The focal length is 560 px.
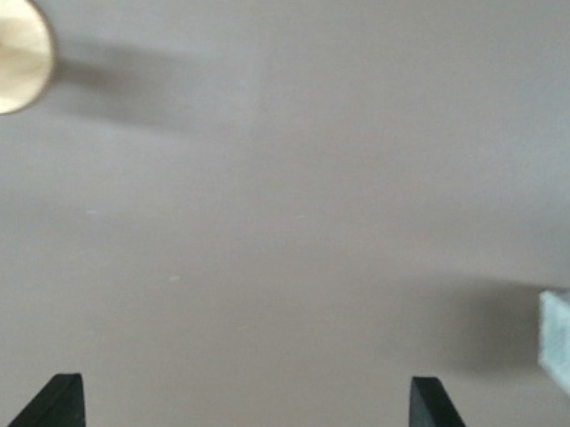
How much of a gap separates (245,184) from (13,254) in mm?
258

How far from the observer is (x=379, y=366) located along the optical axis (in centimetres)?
55.7

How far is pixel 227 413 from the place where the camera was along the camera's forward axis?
57.7cm

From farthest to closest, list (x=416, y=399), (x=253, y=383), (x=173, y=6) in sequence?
1. (x=253, y=383)
2. (x=173, y=6)
3. (x=416, y=399)

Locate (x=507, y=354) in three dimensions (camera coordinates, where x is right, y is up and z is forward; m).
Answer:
(0.218, -0.138, 0.545)

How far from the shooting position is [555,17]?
19.79 inches

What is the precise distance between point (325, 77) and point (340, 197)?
0.116 m

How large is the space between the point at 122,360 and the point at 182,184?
0.197 meters

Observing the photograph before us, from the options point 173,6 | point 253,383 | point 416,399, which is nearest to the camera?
point 416,399

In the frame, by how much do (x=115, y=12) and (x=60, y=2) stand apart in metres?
0.057

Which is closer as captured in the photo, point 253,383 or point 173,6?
point 173,6

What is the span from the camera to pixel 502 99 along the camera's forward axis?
0.515 m

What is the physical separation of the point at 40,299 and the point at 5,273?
0.154 feet

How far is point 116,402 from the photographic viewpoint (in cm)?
58.7

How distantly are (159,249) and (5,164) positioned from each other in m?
0.183

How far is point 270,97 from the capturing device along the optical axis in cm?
53.4

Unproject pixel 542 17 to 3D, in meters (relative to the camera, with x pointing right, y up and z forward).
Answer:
(0.237, 0.180, 0.504)

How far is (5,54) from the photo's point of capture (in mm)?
542

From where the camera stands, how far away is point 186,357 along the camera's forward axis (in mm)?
574

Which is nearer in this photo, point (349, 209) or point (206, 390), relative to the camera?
point (349, 209)

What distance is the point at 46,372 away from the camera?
0.590 meters

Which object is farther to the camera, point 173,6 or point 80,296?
point 80,296

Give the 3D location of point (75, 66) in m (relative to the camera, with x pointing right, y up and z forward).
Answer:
(-0.210, 0.147, 0.547)
